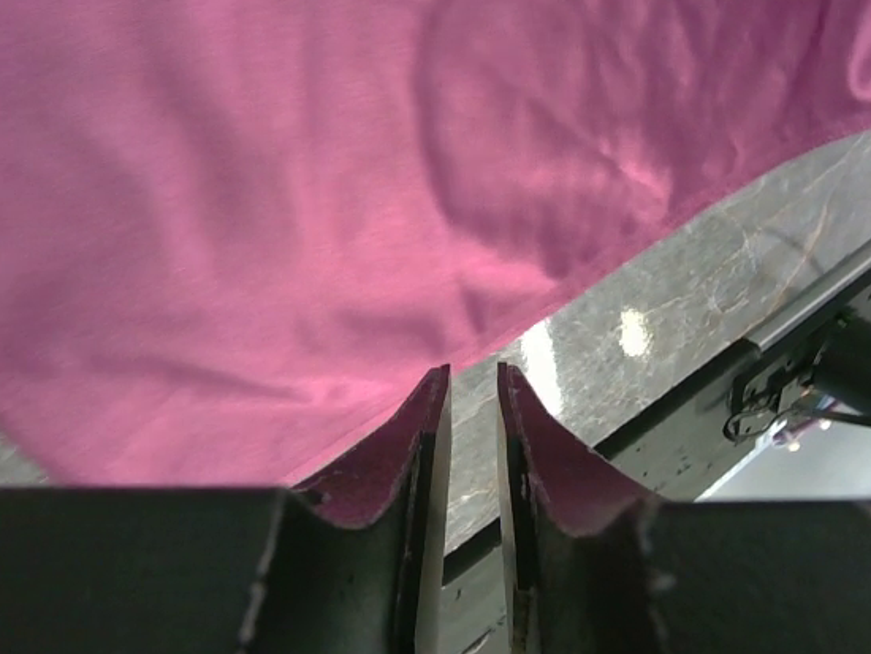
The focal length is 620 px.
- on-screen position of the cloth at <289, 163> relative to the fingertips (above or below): above
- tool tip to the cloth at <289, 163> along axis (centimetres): 6.3
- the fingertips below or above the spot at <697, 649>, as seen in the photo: above
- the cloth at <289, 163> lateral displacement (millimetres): 53 to the left
